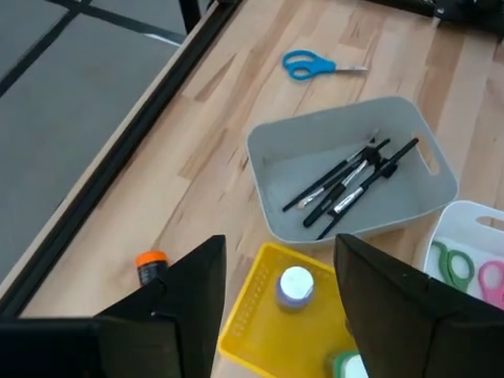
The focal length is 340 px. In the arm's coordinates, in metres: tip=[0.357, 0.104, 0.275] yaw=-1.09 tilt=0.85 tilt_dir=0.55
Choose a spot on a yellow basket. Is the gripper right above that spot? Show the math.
Yellow basket: pixel (280, 342)
Going straight down, the gripper lands at: (286, 338)
Offset right in the image ≈ -0.007 m
Offset up in the image ≈ -0.004 m
Image right, in the arm's axes = (cos(yaw), sin(yaw)) = (cos(-1.09), sin(-1.09)) = (0.462, -0.887)
Image up, in the arm's axes = (-sin(yaw), cos(yaw)) = (0.887, 0.462)
Move = offset right × image right + offset up × image up = -0.007 × (0.462, -0.887) + (-0.004) × (0.887, 0.462) = (-0.007, 0.004) m
Goal = tip + move = (0.357, 0.104) + (-0.007, 0.004) = (0.350, 0.108) m
Distance to move = √((-0.007)² + 0.004²) = 0.008 m
Lined up (within 0.02 m)? 0.008 < 0.02, so yes
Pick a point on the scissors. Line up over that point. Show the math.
Scissors: pixel (498, 293)
Going straight down, the gripper lands at: (286, 338)
Offset right in the image ≈ 0.224 m
Offset up in the image ≈ 0.041 m
Image right, in the arm's axes = (cos(yaw), sin(yaw)) = (cos(-1.09), sin(-1.09)) = (0.462, -0.887)
Image up, in the arm's axes = (-sin(yaw), cos(yaw)) = (0.887, 0.462)
Move = offset right × image right + offset up × image up = 0.224 × (0.462, -0.887) + 0.041 × (0.887, 0.462) = (0.140, -0.180) m
Goal = tip + move = (0.357, 0.104) + (0.140, -0.180) = (0.497, -0.076) m
Distance to move = √(0.140² + (-0.180)²) = 0.228 m
Lined up to begin with (within 0.02 m)? 0.228 ≥ 0.02, so no
